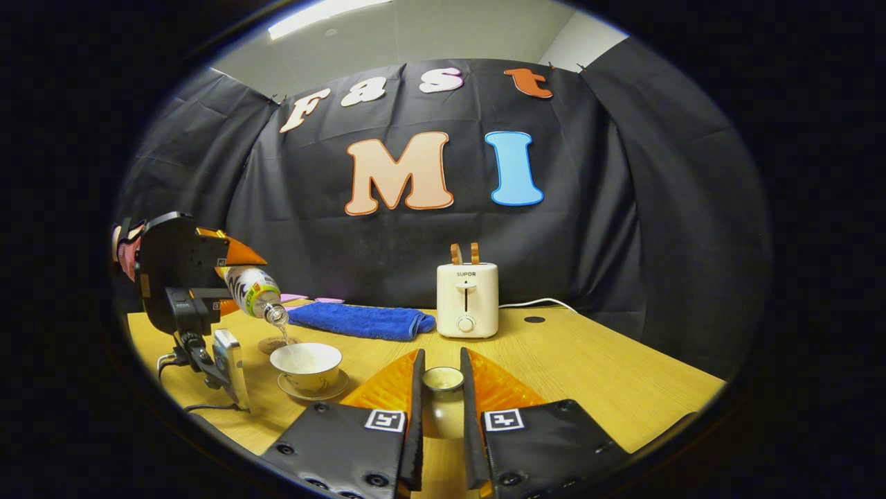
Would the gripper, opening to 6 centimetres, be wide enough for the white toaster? no
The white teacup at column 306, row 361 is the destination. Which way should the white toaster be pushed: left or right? left
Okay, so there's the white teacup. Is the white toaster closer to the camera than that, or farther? farther
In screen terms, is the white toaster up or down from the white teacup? up
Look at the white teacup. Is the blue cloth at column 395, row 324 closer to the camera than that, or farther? farther
